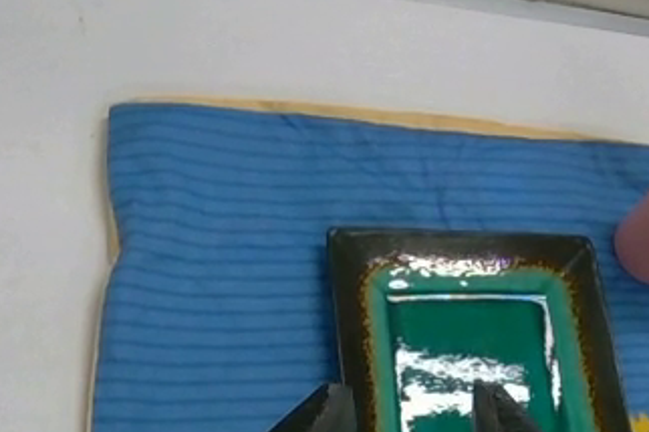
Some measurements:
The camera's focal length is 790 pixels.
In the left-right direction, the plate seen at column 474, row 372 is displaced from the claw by 1.2 in to the right.
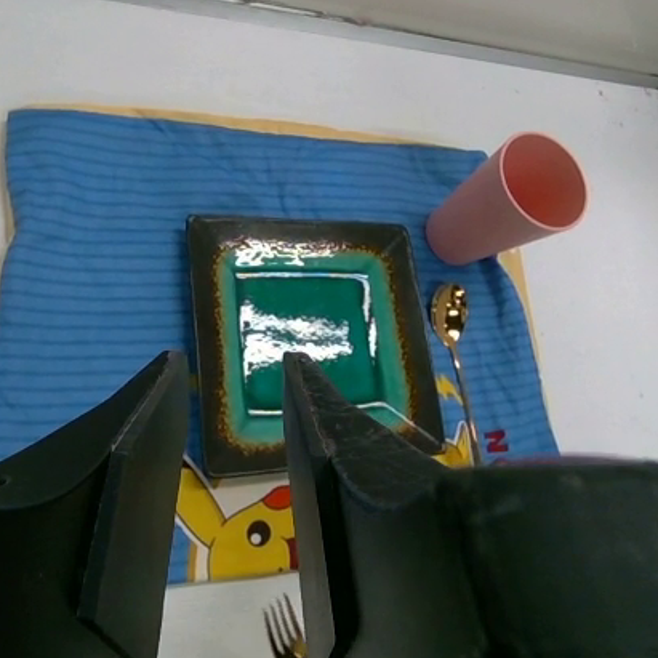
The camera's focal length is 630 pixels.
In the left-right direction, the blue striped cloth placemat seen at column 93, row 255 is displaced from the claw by 4.7 in to the left.
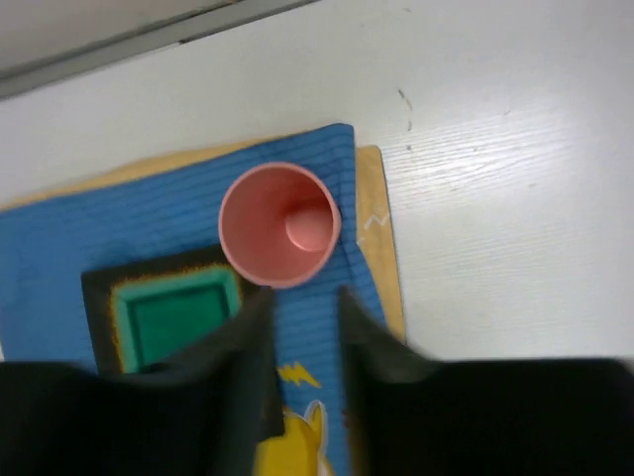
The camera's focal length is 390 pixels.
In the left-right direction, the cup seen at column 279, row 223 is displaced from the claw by 1.3 in to the left.
